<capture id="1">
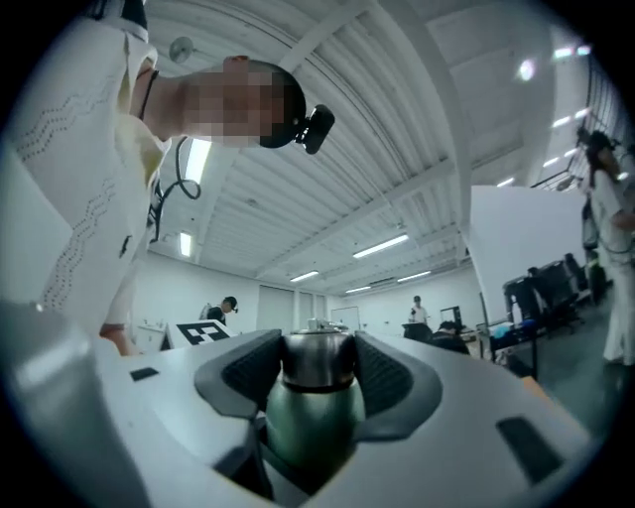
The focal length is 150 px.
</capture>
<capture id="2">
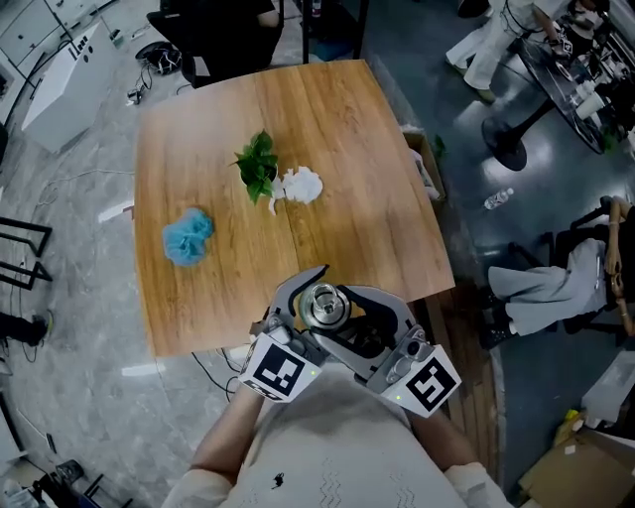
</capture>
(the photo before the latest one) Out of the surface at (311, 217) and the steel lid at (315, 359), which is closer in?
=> steel lid at (315, 359)
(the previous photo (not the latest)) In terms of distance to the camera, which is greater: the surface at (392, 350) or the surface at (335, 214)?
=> surface at (335, 214)
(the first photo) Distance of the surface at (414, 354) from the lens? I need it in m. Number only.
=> 0.06
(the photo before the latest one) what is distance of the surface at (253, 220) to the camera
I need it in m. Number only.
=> 2.63
